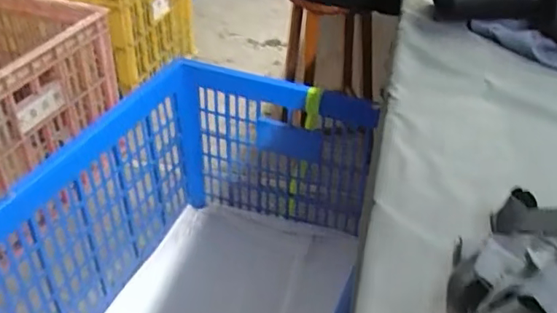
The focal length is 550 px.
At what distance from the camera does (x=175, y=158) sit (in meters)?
1.673

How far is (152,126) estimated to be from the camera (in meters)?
1.521

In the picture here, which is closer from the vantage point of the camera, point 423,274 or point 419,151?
point 423,274

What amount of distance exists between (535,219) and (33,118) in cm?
158.2

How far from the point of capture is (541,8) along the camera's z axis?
0.903 metres

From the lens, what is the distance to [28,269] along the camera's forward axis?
1169 mm

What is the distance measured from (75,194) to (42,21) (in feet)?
3.965

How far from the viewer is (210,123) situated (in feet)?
5.373

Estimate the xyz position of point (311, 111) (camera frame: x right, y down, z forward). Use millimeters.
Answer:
(89, -120, 1438)

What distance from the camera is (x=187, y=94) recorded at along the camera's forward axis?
5.227 ft

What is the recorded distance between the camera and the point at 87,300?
4.692 ft

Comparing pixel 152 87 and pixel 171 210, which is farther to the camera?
pixel 171 210

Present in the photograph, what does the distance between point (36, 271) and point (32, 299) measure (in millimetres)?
56

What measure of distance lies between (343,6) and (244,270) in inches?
33.72

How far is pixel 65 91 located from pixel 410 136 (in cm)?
143.6

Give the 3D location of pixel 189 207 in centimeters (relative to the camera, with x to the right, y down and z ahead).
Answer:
(-26.8, 15.7, 178.1)

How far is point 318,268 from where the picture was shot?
161.2cm

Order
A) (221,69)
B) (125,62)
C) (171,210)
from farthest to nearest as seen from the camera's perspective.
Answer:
(125,62) > (171,210) > (221,69)

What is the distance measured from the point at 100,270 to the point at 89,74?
0.776 metres

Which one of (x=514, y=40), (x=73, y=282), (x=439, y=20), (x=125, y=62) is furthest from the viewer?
(x=125, y=62)

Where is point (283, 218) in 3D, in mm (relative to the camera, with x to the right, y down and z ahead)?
(22, 183, 1678)

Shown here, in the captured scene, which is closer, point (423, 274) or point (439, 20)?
point (423, 274)

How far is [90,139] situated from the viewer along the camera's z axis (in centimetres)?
133.6
